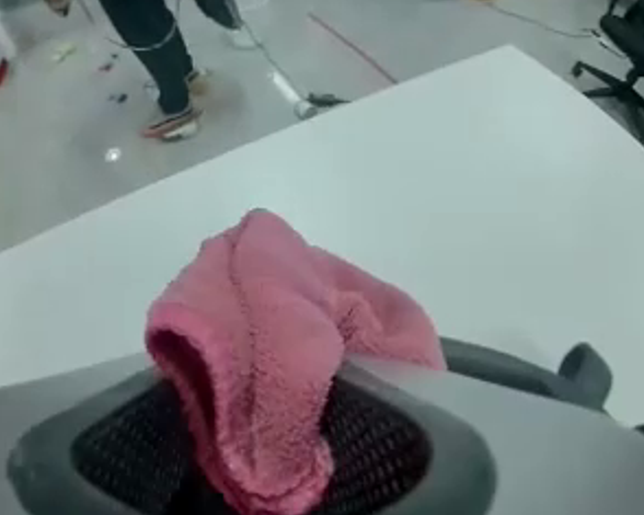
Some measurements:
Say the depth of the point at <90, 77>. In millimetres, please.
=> The point at <90, 77> lies at roughly 1444 mm from the camera.
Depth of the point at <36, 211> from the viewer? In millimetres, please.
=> Looking through the camera, the point at <36, 211> is about 1069 mm away.
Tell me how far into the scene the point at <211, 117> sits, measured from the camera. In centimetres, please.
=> Measured from the camera, the point at <211, 117> is 134.1 cm away.
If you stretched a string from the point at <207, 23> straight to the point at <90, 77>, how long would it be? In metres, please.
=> The Euclidean distance from the point at <207, 23> to the point at <90, 77> measures 0.842 m.
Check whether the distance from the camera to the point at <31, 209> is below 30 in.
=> No.
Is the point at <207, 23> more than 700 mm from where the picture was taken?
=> Yes.
